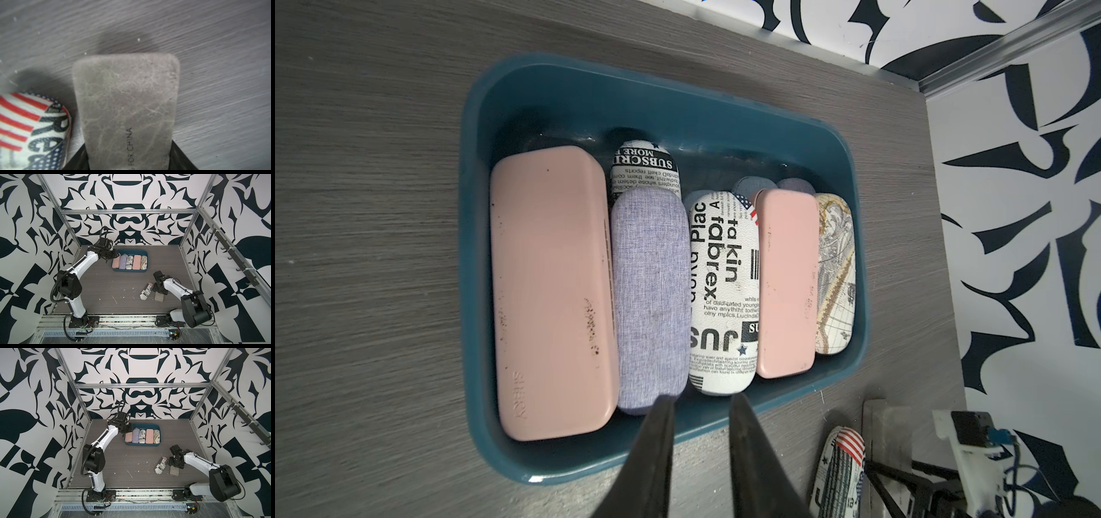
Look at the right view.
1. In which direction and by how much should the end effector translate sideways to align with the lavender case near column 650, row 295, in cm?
3.2 to the left
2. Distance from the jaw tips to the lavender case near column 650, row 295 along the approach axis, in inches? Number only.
4.2
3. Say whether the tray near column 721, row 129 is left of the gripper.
no
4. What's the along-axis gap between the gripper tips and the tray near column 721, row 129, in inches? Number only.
9.5
